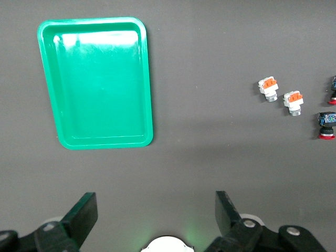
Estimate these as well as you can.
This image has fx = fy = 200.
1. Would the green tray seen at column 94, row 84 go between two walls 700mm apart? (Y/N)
Y
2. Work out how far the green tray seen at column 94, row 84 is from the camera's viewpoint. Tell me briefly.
I'd estimate 546mm.
